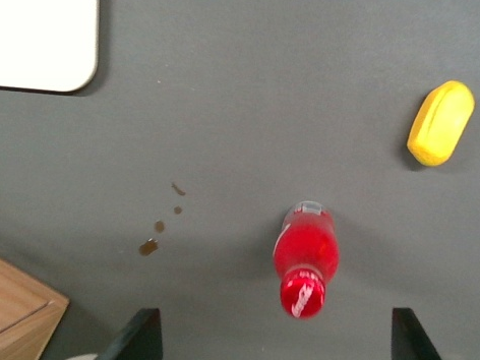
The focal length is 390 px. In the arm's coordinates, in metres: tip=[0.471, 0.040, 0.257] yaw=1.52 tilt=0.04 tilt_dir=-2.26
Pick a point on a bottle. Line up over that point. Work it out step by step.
Bottle: pixel (306, 251)
Going straight down, the gripper lands at: (293, 222)
Offset right in the picture ≈ 0.012 m
Offset up in the picture ≈ -0.011 m
Picture right, in the arm's axes = (cos(yaw), sin(yaw)) = (cos(1.52), sin(1.52)) = (0.051, 0.999)
Picture up, in the arm's axes = (-sin(yaw), cos(yaw)) = (-0.999, 0.051)
Move = offset right × picture right + offset up × picture up = 0.012 × (0.051, 0.999) + (-0.011) × (-0.999, 0.051) = (0.012, 0.011) m
New position = tip + move = (0.471, 0.040) + (0.012, 0.011) = (0.483, 0.051) m
Length of the move = √(0.012² + 0.011²) = 0.016 m
Already lined up (within 0.02 m)? 0.016 < 0.02, so yes
